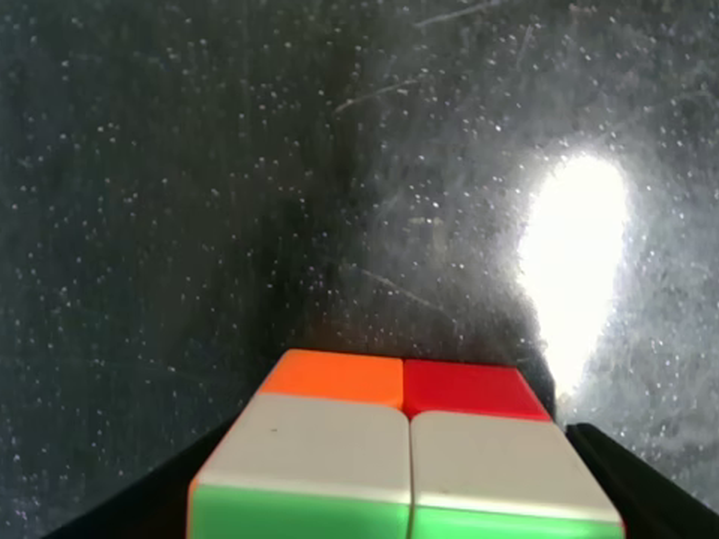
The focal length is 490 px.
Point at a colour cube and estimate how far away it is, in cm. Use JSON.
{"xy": [382, 448], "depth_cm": 7.3}
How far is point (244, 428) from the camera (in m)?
0.07
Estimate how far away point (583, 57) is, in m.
0.10
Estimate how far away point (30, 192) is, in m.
0.10
